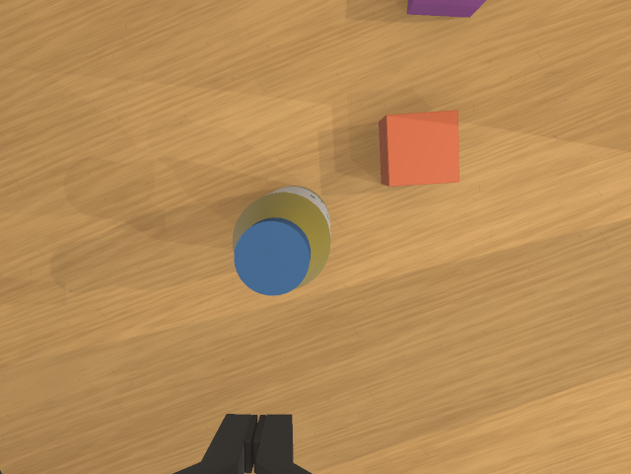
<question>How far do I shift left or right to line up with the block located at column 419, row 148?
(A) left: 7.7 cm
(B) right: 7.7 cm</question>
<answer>B</answer>
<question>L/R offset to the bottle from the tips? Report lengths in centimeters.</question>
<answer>right: 0.7 cm</answer>
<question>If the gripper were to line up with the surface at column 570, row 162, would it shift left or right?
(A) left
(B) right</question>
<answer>B</answer>
